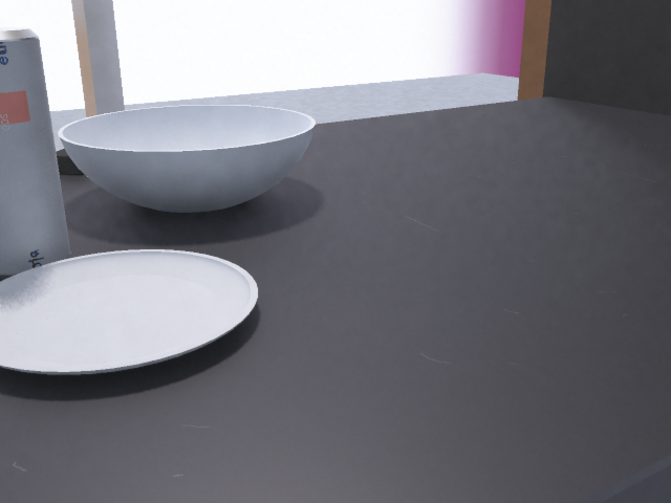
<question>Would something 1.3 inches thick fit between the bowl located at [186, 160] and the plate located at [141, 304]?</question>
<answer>Yep</answer>
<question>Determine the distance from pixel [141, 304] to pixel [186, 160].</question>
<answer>4.9 inches</answer>
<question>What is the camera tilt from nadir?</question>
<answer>69 deg</answer>
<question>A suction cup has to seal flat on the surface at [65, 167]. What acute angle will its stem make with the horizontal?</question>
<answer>0 deg</answer>
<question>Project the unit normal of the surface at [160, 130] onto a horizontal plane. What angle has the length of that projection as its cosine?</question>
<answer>28 deg</answer>
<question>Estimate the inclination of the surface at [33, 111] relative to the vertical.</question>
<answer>0 deg</answer>
